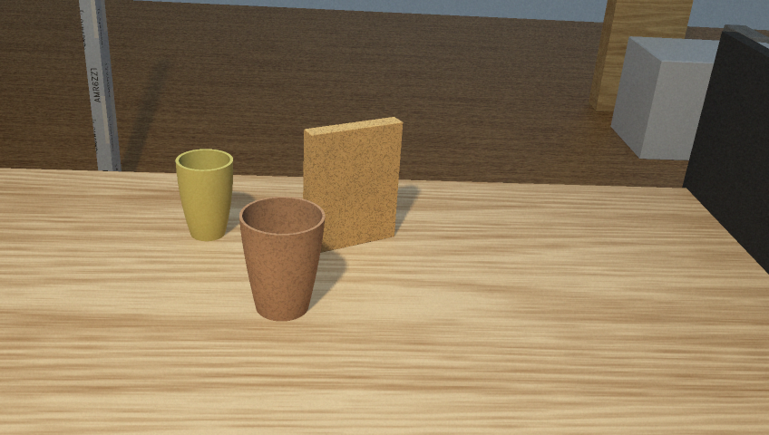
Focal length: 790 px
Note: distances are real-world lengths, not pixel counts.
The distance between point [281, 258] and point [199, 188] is 17.2 centimetres.
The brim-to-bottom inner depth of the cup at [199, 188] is 8.2 centimetres.
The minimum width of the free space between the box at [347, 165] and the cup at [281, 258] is 6.1 centimetres.
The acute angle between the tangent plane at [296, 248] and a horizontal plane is 85 deg.
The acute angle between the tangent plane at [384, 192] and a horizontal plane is 90 deg.
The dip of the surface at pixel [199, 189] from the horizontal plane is 87 deg.
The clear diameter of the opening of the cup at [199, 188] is 5.2 centimetres.
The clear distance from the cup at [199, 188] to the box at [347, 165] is 7.7 centimetres.
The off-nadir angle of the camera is 63 deg.
